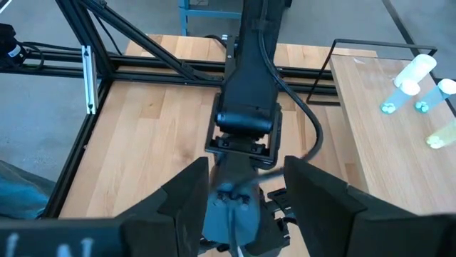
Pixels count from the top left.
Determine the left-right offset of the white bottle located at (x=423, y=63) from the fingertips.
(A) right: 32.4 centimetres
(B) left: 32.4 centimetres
(A) right: 32.4 centimetres

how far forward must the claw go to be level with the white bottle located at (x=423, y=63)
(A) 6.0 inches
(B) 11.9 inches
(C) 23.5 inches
(B) 11.9 inches

